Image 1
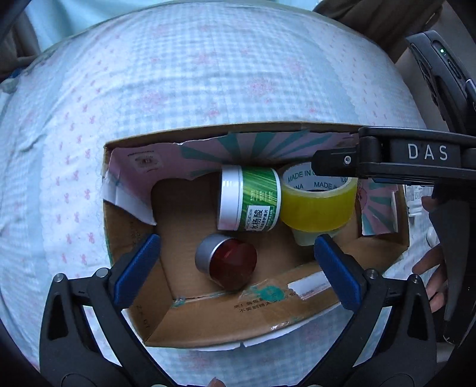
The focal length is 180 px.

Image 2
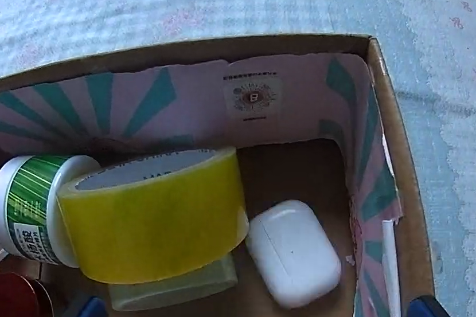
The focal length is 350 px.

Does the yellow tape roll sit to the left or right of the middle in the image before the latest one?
right
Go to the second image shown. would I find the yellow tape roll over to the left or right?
left
